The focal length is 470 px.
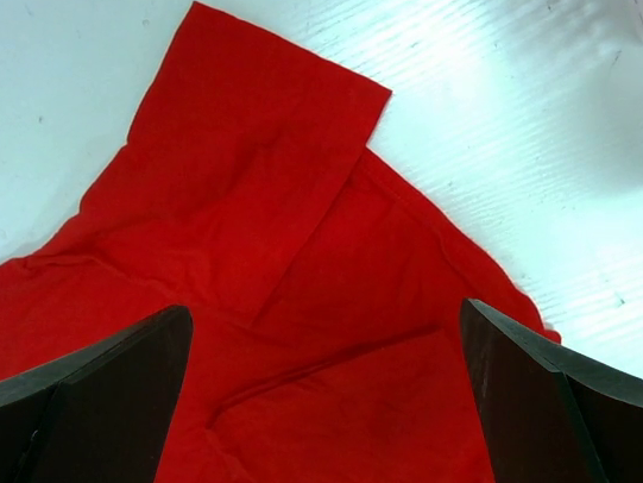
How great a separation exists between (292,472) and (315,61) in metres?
0.246

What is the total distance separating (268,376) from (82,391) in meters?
0.204

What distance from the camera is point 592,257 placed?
24.3cm

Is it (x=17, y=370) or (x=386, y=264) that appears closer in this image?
(x=386, y=264)

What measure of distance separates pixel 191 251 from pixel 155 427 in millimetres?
161

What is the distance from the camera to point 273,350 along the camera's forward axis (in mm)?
282

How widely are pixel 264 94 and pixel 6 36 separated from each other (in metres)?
0.153

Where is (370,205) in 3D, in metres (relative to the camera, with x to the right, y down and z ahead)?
(0.027, -0.020, 0.255)

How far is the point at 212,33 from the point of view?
0.249m

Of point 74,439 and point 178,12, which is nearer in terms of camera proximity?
point 74,439

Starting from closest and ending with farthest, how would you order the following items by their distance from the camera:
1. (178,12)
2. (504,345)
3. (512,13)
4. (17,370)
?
(504,345)
(512,13)
(178,12)
(17,370)

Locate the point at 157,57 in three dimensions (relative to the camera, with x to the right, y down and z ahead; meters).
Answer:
(-0.089, -0.100, 0.259)

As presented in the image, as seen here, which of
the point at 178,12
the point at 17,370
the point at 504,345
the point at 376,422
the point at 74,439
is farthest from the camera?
the point at 17,370

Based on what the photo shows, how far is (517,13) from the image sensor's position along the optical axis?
0.226 metres

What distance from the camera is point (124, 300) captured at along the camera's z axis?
29.1cm

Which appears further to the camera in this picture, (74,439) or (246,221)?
(246,221)

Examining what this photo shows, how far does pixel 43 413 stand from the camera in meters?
0.078

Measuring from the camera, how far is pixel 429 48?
0.773 feet

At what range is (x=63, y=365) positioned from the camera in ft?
0.313

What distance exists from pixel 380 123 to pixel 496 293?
11.1 centimetres

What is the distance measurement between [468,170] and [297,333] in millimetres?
133

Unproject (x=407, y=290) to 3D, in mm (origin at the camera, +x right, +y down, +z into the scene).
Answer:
(48, 28, 261)

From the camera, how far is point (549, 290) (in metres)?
0.251
